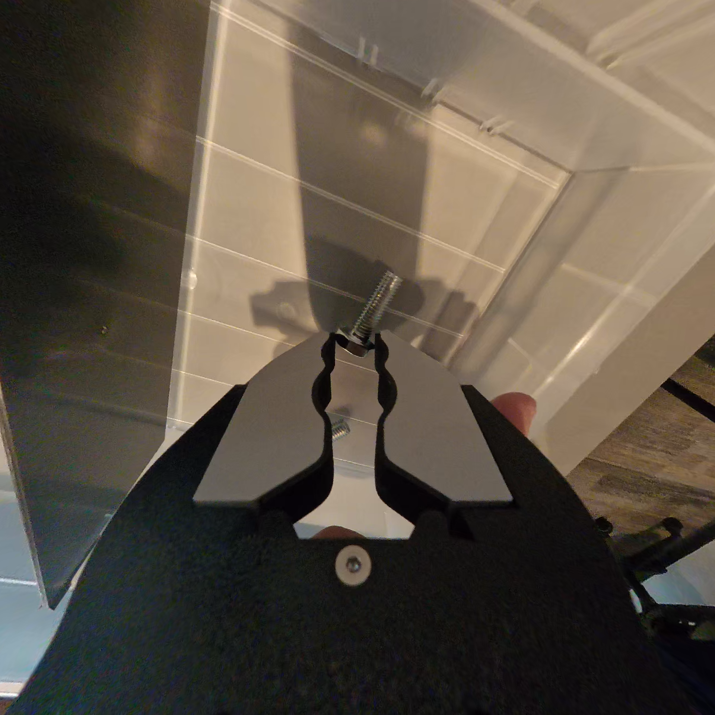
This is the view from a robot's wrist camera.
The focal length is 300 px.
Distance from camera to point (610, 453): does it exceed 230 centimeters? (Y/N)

N

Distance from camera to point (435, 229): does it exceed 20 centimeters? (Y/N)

N

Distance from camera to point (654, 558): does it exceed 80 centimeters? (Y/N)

Y

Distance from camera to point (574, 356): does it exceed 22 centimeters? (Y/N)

N

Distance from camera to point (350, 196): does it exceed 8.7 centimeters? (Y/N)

Y

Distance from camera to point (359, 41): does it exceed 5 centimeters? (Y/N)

Y

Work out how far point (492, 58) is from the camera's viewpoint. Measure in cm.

7.2

